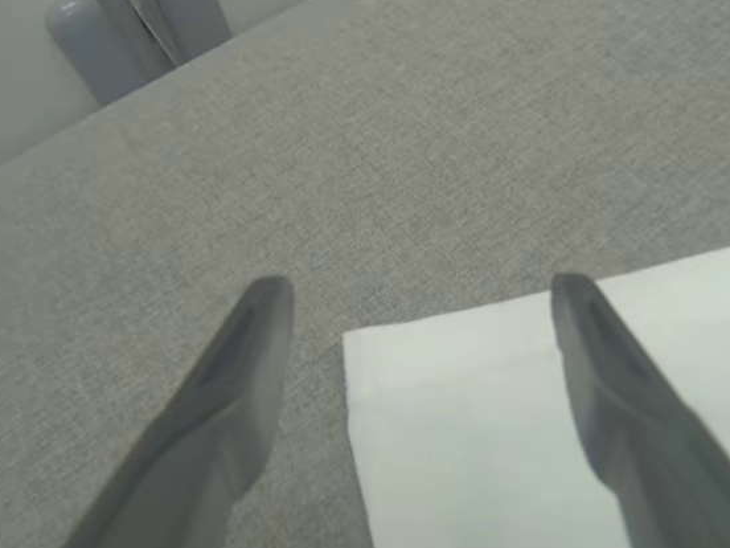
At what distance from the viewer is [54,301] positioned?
0.18 meters

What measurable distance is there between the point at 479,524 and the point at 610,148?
0.358 feet

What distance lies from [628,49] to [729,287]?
3.56 inches

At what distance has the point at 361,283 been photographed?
168 millimetres

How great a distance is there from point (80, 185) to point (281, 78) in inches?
2.79

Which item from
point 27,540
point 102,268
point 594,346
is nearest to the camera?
point 594,346

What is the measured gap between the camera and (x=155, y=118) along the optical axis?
0.22 metres

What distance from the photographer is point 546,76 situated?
0.20 m

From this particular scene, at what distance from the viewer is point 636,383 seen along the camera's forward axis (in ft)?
0.26

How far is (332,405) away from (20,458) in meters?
0.07

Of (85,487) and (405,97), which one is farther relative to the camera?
(405,97)

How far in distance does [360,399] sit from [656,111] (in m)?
0.12

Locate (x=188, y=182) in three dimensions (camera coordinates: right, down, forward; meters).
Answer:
(-0.051, -0.028, 0.196)

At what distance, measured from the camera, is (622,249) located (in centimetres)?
16.2

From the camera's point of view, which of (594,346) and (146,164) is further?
(146,164)

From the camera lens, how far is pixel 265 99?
213 millimetres

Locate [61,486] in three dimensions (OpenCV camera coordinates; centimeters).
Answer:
(-6.7, 4.7, 15.3)

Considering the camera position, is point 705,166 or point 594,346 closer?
point 594,346

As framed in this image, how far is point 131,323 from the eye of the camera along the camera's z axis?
172 mm

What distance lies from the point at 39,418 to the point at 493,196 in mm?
126

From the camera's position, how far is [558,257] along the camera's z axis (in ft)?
0.54

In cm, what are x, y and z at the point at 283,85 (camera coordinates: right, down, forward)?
(-2.7, -6.3, 21.6)

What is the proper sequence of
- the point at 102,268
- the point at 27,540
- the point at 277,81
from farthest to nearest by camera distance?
the point at 277,81 → the point at 102,268 → the point at 27,540
